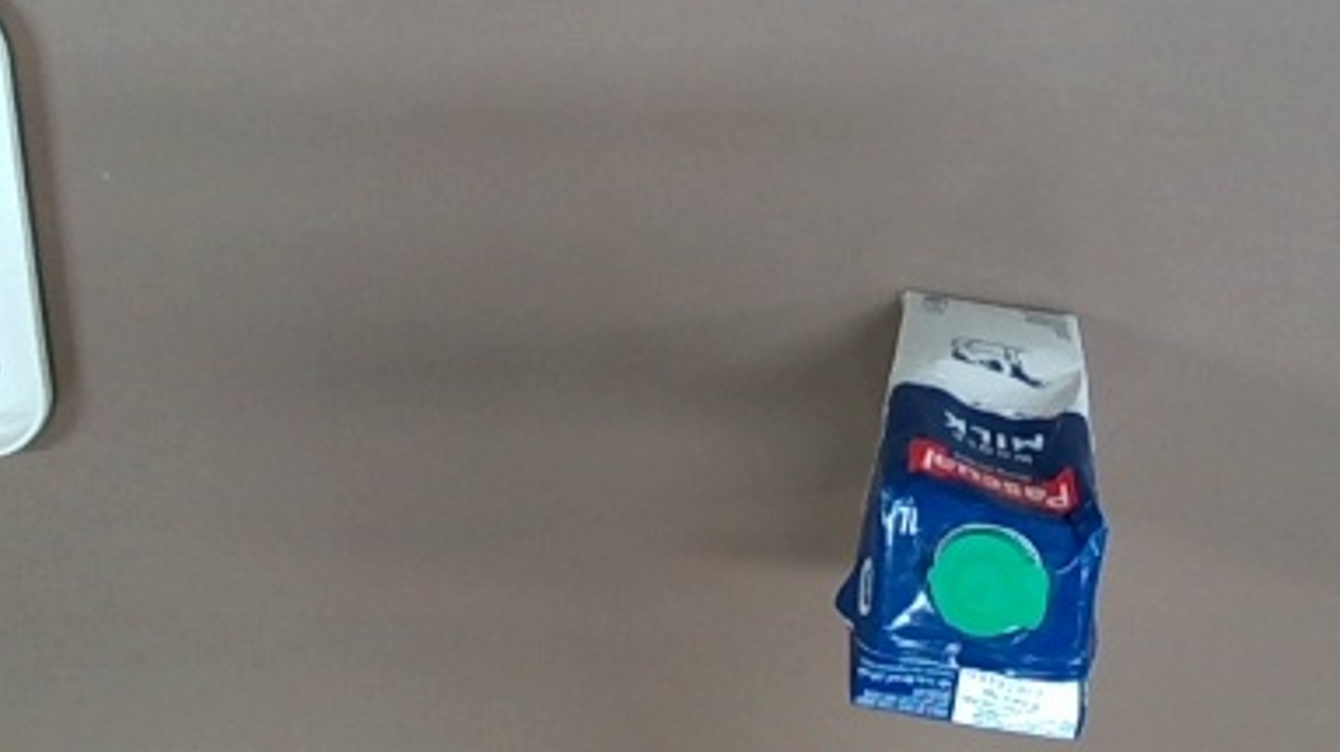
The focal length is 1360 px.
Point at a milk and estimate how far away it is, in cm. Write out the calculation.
Pixel: (981, 557)
Endpoints: (869, 498), (1104, 532)
Size in pixels = √((1104 - 869)² + (532 - 498)²) = 237 px
Physical size ≈ 7.2 cm
Depth = focal length · physical size / size in pixels = 1360 · 7.2 / 237 = 41.3 cm
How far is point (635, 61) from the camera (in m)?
0.571
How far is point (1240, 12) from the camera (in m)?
0.546
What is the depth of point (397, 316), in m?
0.611
